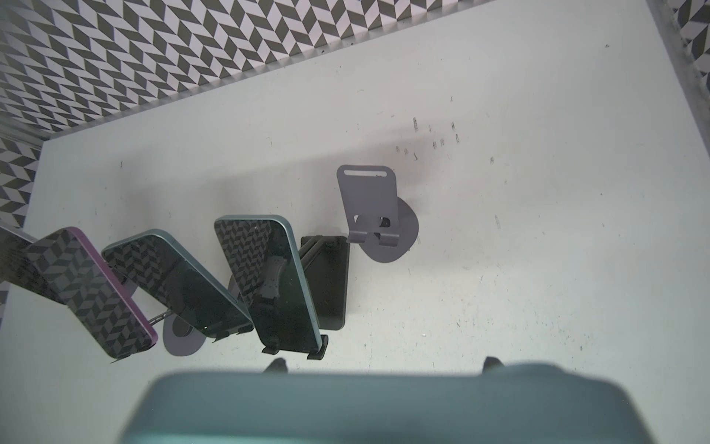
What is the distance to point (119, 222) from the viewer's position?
1.485ft

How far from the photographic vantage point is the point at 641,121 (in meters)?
0.28

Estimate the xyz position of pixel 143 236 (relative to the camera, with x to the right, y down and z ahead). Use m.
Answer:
(-0.211, 0.002, 0.222)

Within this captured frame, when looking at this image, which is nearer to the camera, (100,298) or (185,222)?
(100,298)

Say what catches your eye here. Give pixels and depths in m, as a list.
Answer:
- grey sheet-metal phone stand (369, 200): 0.243 m

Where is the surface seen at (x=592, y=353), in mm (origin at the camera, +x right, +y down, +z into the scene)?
(217, 112, 251)

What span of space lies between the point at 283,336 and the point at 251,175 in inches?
10.43

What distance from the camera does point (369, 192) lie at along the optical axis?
0.24m

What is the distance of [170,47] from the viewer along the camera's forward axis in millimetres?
395

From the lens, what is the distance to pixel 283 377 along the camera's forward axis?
2.29 inches

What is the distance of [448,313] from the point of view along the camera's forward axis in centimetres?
29.1

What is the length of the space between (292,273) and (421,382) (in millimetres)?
179

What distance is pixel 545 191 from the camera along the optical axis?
0.29 m

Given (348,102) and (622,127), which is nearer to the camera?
(622,127)

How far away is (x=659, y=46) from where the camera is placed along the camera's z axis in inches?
11.77

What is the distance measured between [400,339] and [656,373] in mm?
247

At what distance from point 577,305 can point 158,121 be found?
73.7 centimetres

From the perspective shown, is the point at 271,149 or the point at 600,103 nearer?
the point at 600,103
